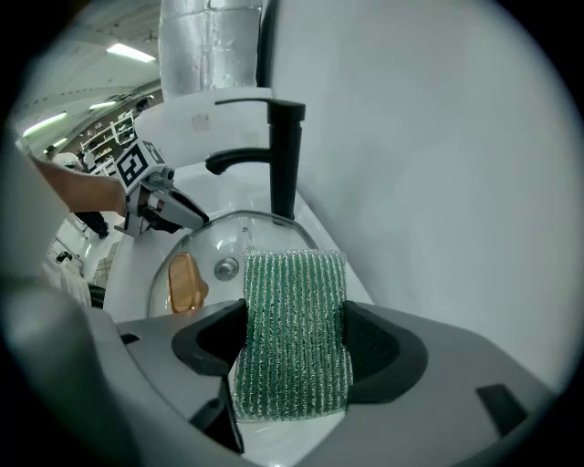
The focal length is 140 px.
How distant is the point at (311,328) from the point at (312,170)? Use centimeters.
~28.0 centimeters.

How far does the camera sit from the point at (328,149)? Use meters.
~0.214 meters.

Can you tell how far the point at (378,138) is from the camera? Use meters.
~0.128 meters.

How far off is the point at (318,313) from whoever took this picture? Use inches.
~3.4 inches.

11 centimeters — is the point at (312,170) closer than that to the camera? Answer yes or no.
No.

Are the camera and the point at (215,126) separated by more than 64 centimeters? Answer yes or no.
No.

